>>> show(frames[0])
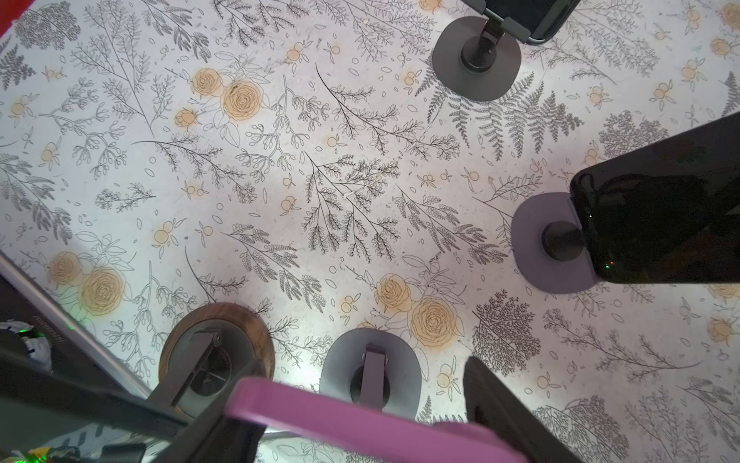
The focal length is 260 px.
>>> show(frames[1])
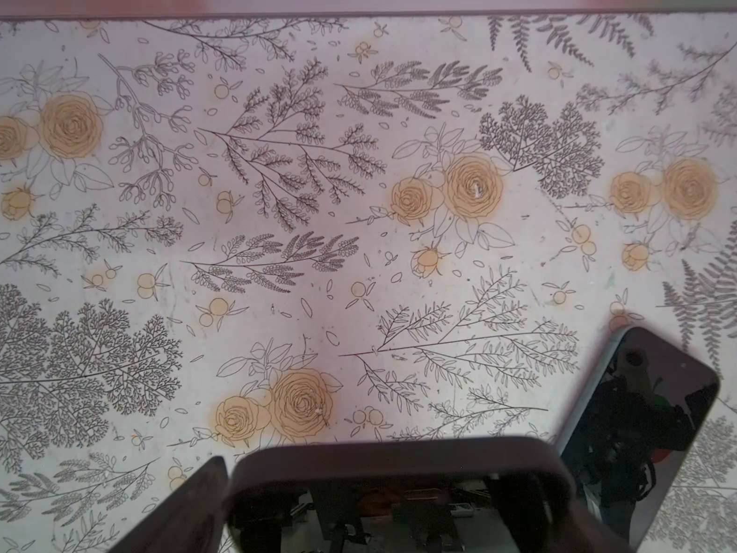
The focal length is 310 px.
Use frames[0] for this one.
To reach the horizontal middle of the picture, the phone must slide left.
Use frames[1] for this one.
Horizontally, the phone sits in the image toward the right.
